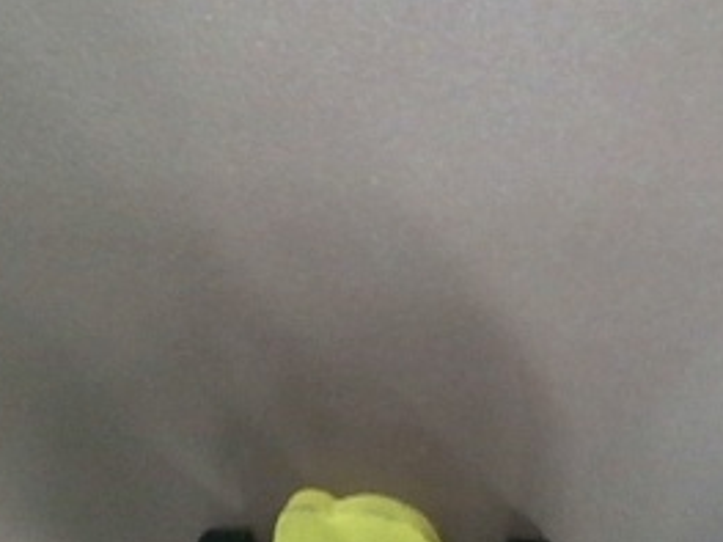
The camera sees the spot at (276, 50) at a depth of 5.9 inches.
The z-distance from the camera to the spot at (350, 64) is 5.9 inches.
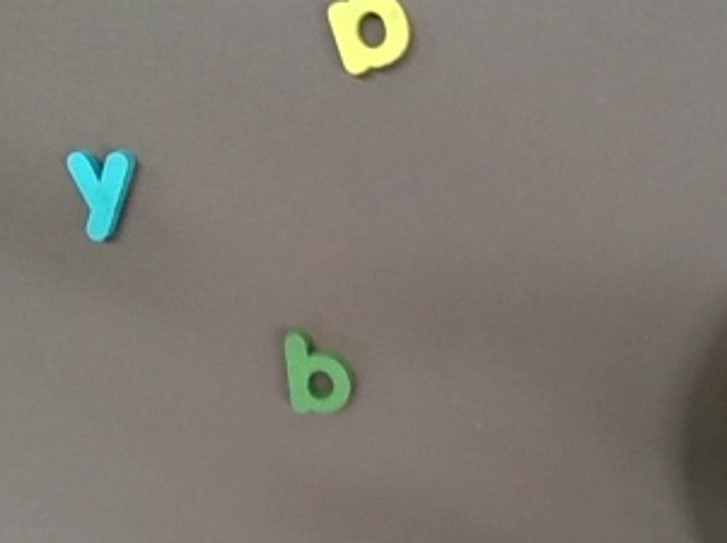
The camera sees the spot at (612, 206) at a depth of 13.2 inches.
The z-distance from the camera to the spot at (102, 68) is 13.9 inches.
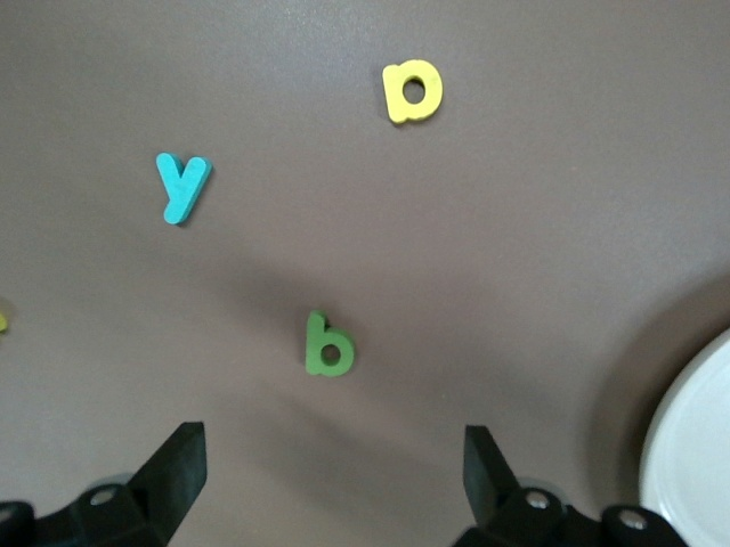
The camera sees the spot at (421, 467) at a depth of 9.5 inches.
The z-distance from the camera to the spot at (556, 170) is 8.1 inches.
